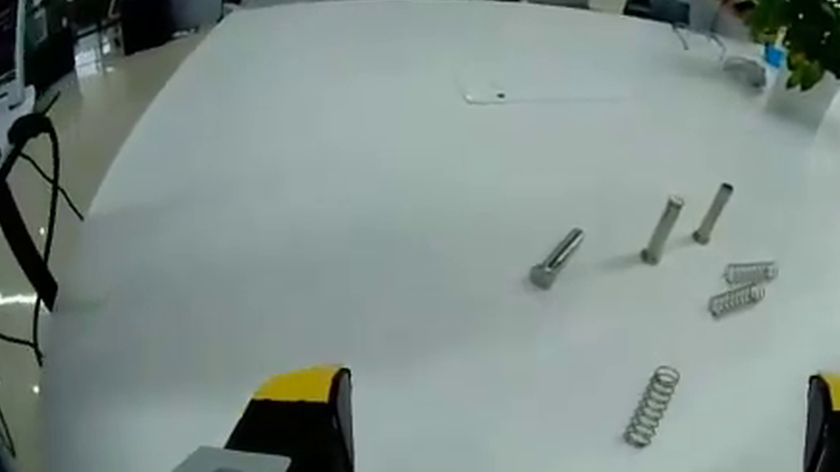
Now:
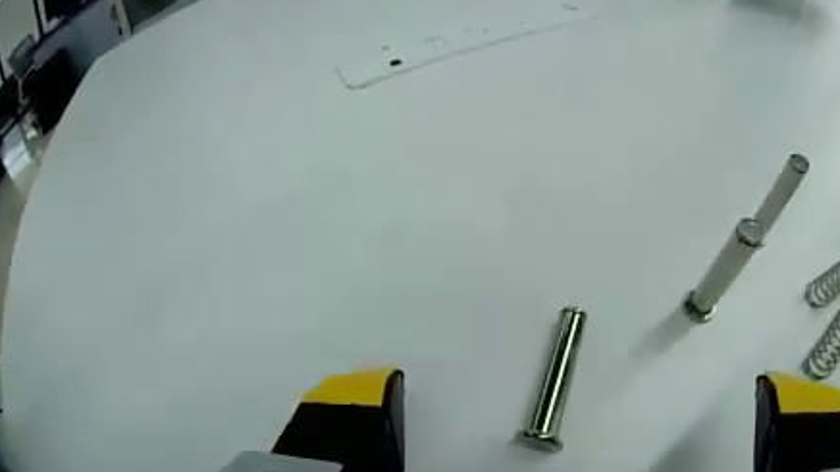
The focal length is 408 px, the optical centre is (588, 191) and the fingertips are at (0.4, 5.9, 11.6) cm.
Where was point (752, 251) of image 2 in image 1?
[678, 216]
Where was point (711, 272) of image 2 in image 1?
[656, 232]
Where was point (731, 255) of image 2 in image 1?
[665, 216]
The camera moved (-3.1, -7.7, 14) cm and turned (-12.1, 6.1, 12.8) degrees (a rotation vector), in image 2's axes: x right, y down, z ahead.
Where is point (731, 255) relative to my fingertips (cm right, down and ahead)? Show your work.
In image 1: (665, 216)
Lens distortion: small
Without the rotation = (665, 216) rotated by (12.1, -6.1, -12.8) degrees = (616, 117)
Shift in y = 117 - 255 = -138 px
Pixels from centre = 117 - 191 = -74 px
Depth = (focal length × move down - pixels from centre × move ahead) / shift = (408 × (-7.7) - (-74) × 14) / (-138) = (-3141.6 - (-1036)) / (-138) = -2105.6 / (-138) = 15.3 cm
Right of the camera ≈ 5.6 cm
Down from the camera ≈ 2.5 cm
Offset = (right, down, depth) - fingertips = (5.6, 2.5, 15.3) - (0.4, 5.9, 11.6) = (5.2, -3.4, 3.7) cm
Is that point where the fingertips would close? no
